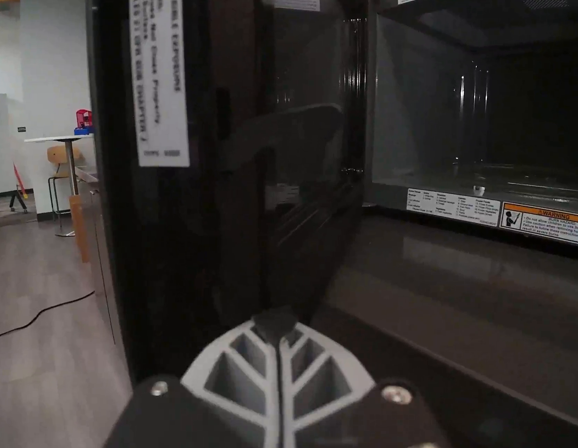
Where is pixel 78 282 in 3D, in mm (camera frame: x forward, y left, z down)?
(2357, 1571, 432)

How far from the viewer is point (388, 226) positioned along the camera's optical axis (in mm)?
416

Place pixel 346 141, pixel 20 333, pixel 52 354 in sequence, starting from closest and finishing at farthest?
pixel 346 141 < pixel 52 354 < pixel 20 333

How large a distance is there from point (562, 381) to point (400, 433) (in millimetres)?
145

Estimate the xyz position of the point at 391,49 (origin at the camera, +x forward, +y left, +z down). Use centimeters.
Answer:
(45.4, -14.2, -24.1)

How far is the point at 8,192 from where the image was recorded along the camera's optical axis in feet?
14.685

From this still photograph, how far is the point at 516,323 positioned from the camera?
20.0 centimetres

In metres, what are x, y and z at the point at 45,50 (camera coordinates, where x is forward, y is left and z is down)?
(3.685, 3.027, -2.183)

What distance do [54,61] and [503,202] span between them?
16.749 feet

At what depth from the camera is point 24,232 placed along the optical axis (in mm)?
3606

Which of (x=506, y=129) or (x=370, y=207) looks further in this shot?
(x=506, y=129)

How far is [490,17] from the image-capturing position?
469mm

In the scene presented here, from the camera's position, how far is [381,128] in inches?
18.58

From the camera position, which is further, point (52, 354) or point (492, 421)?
point (52, 354)

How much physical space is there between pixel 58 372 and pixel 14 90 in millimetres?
4336

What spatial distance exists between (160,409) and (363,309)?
0.174 m

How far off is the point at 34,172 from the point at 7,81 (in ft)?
4.342

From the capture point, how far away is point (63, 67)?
3.855 metres

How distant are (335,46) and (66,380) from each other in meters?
1.646

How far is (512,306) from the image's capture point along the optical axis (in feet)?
0.723

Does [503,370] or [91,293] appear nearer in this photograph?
[503,370]

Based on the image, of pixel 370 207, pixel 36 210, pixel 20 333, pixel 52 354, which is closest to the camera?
pixel 370 207

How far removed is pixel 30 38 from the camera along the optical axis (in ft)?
11.649
